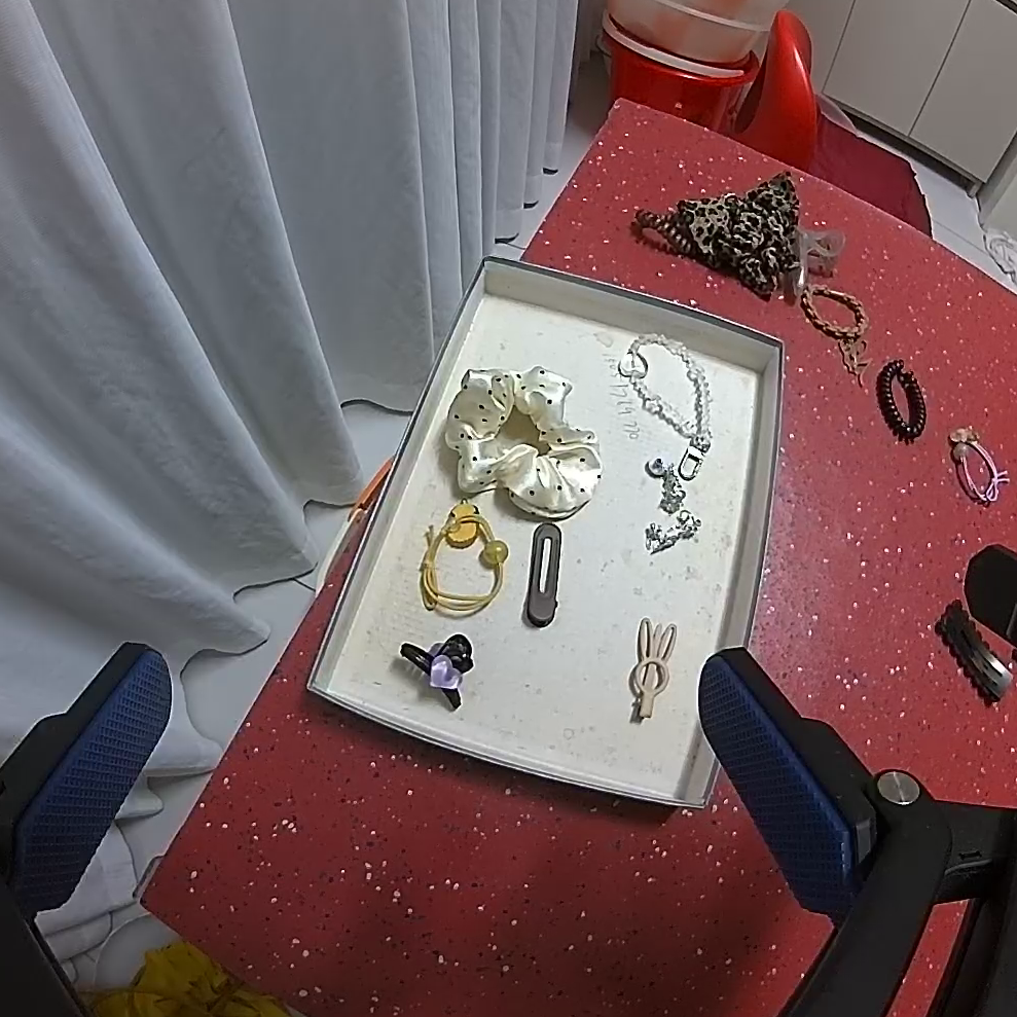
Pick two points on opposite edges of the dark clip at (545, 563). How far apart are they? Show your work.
True size ≈ 6.0 cm
Endpoints: (538, 628), (550, 523)
Size in the image = √((550 − 538)² + (628 − 523)²) = 106 px
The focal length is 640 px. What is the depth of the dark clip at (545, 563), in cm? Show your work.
Depth = focal length × true size / size in the image = 640 × 6.0 / 106 = 36.2 cm
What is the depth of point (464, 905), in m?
0.27
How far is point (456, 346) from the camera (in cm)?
39.4
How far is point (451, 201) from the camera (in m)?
0.75
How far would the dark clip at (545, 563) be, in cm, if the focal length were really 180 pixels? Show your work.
Depth = focal length × true size / size in the image = 180 × 6.0 / 106 = 10.2 cm
